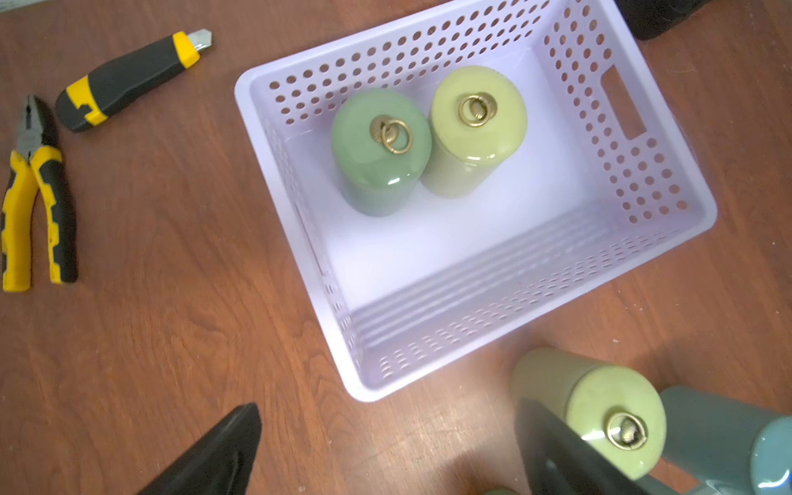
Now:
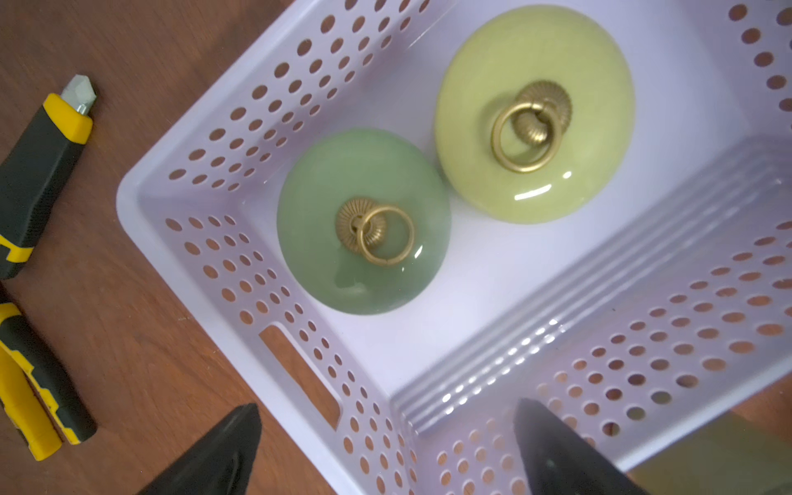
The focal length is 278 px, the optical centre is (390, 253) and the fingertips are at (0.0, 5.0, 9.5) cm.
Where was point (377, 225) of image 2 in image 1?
[393, 130]
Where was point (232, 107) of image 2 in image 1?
[324, 62]
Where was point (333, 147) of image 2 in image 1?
[378, 92]
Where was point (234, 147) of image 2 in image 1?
[309, 90]
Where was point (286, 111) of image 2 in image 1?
[345, 85]
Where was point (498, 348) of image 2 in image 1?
[434, 294]
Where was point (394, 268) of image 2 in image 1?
[395, 158]
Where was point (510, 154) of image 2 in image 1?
[466, 117]
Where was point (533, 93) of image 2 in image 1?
[481, 95]
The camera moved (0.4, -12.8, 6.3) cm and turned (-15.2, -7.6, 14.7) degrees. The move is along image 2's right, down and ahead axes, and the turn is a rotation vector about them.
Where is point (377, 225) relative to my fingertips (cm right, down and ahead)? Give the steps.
Same point in image 1: (393, 130)
Lens distortion: small
Without the rotation = (393, 130) rotated by (15.2, 7.6, -14.7) degrees = (386, 27)
Parallax in y = 27 − 225 = -198 px
Pixels from centre = 27 − 253 = -226 px
Depth = (focal length × move down − pixels from centre × move ahead) ÷ parallax = (278 × (-12.8) − (-226) × 6.3) ÷ (-198) = (-3558.4 − (-1423.8)) ÷ (-198) = -2134.6 ÷ (-198) = 10.8 cm
Right of the camera = (x − centre x) × depth ÷ focal length = (377 − 390) × 10.8 ÷ 278 = -0.5 cm
Down from the camera = (y − centre y) × depth ÷ focal length = (225 − 253) × 10.8 ÷ 278 = -1.1 cm
From the fingertips = (right, down, depth) − fingertips = (-0.5, -1.1, 10.8) − (0.0, 5.0, 9.5) = (-0.5, -6.1, 1.3) cm
Would closing now pinch that exact spot? no
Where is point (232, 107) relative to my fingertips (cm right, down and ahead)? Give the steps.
Same point in image 1: (324, 62)
Lens distortion: small, but non-square pixels can throw off triangulation
Depth ≈ 13.4 cm
Right of the camera ≈ -7.6 cm
Down from the camera ≈ -6.6 cm
From the fingertips = (right, down, depth) − fingertips = (-7.6, -6.6, 13.4) − (0.0, 5.0, 9.5) = (-7.6, -11.6, 3.9) cm
Would closing now pinch that exact spot? no
